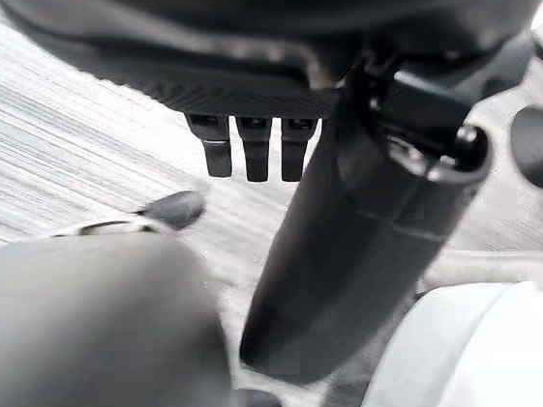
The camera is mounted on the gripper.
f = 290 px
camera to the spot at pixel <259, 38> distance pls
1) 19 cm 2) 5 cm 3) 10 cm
2) 5 cm

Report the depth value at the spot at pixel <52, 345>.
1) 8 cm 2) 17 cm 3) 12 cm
1) 8 cm

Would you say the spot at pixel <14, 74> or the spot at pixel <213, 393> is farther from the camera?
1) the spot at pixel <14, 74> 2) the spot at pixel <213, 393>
1) the spot at pixel <14, 74>

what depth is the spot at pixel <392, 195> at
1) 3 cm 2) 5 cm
2) 5 cm

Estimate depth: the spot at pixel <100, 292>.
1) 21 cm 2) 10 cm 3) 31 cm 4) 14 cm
4) 14 cm

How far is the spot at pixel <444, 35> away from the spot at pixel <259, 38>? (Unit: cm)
3 cm

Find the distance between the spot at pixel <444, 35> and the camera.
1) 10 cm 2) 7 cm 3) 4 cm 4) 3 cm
3) 4 cm

